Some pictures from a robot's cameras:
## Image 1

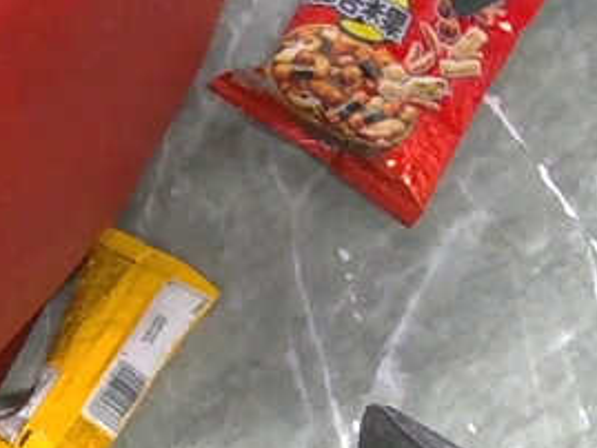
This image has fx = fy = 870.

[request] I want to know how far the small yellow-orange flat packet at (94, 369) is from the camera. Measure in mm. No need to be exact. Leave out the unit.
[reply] 370
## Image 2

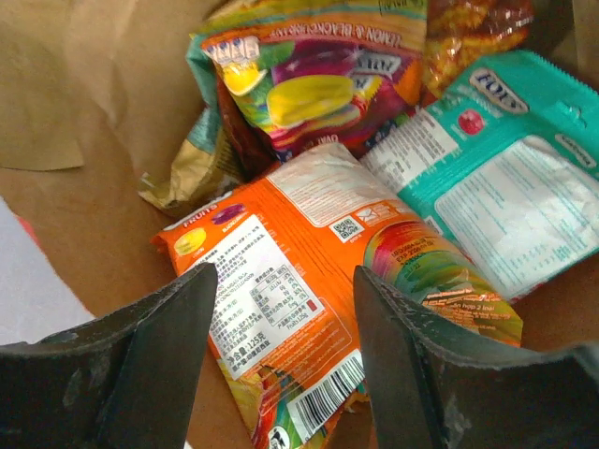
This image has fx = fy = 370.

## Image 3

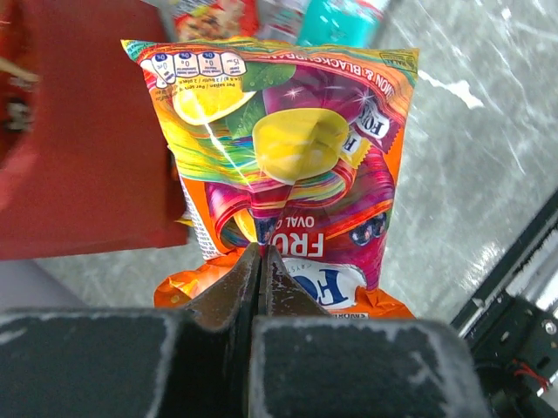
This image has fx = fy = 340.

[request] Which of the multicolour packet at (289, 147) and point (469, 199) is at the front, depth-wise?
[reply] multicolour packet at (289, 147)
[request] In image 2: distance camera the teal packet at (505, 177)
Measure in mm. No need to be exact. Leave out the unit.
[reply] 175
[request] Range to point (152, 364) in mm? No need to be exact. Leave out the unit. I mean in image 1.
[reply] 384
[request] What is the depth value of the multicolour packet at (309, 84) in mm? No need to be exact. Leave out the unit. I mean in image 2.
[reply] 203
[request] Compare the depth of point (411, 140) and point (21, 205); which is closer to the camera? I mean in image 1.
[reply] point (21, 205)
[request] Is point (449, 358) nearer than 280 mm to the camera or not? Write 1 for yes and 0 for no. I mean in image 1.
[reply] 0
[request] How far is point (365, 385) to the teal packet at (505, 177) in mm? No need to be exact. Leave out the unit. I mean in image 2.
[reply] 117
